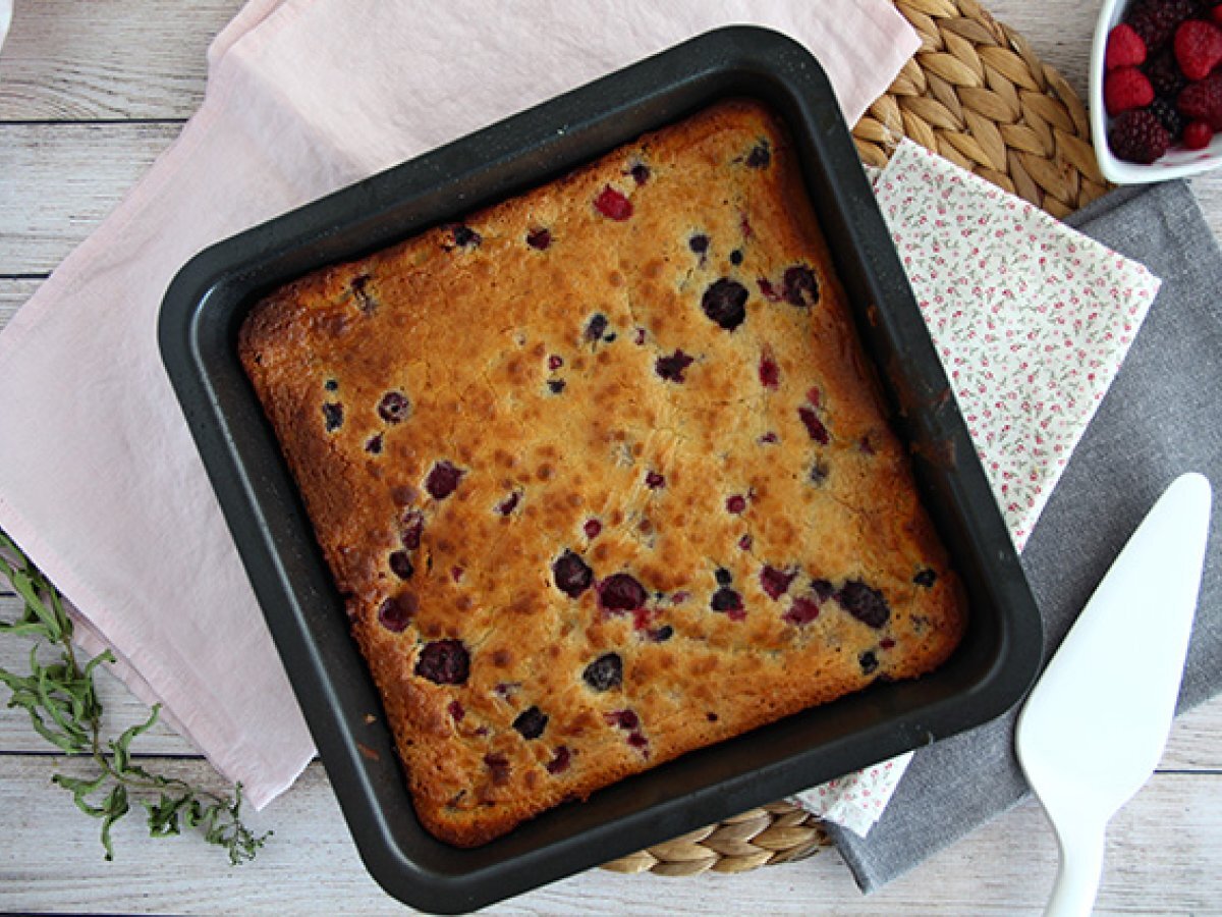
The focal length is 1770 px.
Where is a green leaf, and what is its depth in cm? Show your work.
Pixel: (112, 815)
Edges: (106, 858), (120, 784)
Size in the image = √((120 - 106)² + (858 - 784)²) = 75 px
Real size ≈ 3.0 cm
Depth = focal length · real size / size in the image = 1770 · 3.0 / 75 = 70.8 cm
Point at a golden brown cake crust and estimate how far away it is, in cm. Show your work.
Pixel: (606, 473)
Edges: (551, 803), (649, 137)
Size in the image = √((649 - 551)² + (803 - 137)²) = 673 px
Real size ≈ 23.6 cm
Depth = focal length · real size / size in the image = 1770 · 23.6 / 673 = 62.1 cm
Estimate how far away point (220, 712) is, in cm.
70.8
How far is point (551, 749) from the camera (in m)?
0.625
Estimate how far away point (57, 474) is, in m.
0.704
